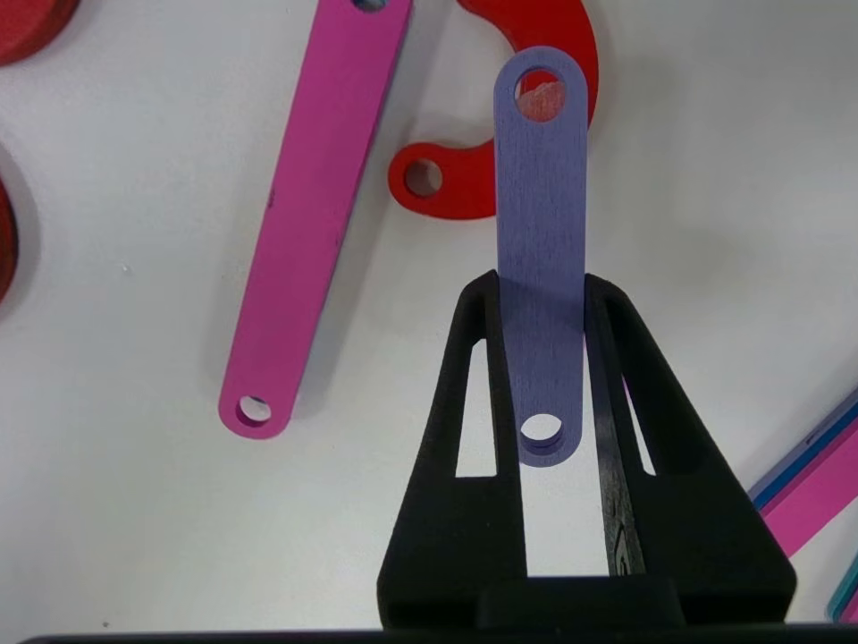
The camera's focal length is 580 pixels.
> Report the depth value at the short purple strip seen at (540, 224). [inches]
5 in
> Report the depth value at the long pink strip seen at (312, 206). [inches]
6 in
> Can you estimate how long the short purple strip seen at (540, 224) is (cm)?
9 cm
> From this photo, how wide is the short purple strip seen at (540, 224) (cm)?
2 cm
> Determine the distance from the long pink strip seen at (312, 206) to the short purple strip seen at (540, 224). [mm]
63 mm
